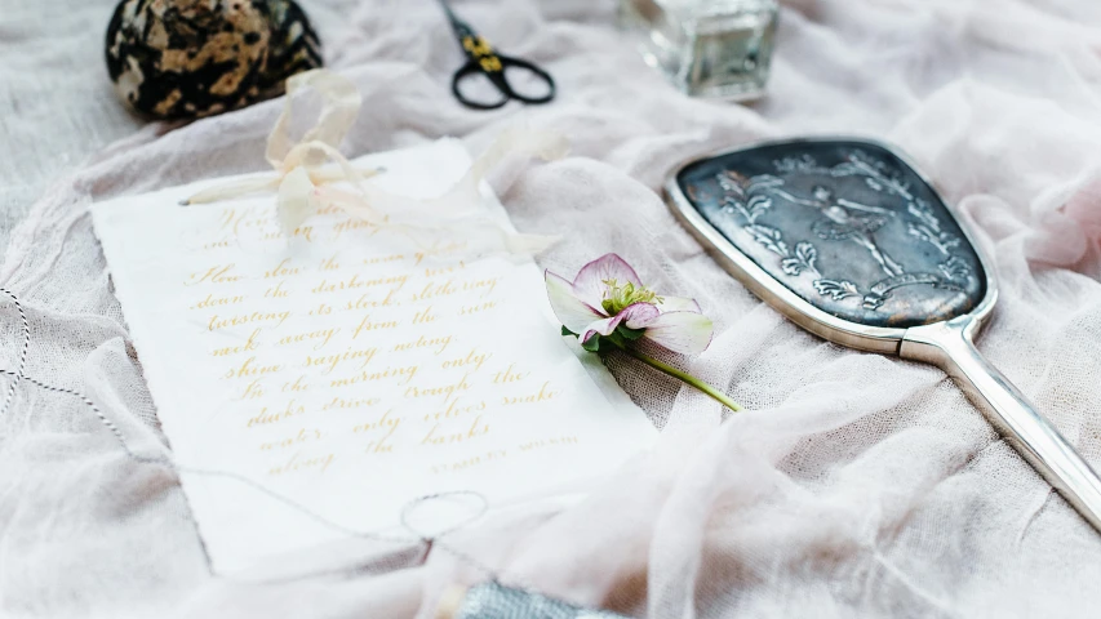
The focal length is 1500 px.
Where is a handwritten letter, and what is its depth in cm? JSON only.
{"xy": [349, 365], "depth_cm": 49.7}
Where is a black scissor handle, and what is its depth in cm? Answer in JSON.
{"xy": [500, 80], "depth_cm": 65.1}
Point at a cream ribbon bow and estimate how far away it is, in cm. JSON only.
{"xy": [372, 201], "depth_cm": 55.9}
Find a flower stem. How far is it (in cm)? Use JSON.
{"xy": [680, 375], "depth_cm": 49.6}
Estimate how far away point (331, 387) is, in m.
0.488
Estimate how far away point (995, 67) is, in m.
0.672
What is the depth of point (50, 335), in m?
0.501
